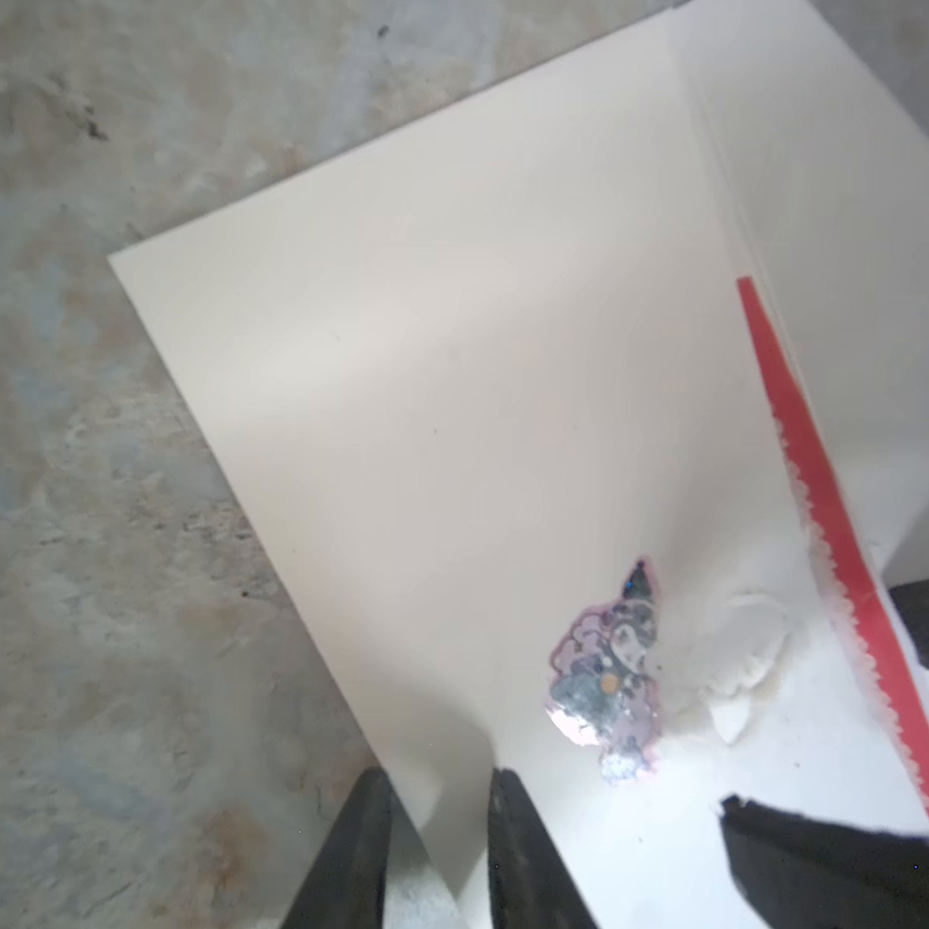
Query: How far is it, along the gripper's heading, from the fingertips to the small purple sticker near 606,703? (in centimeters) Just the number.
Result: 1.7
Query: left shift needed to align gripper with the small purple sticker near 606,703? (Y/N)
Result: N
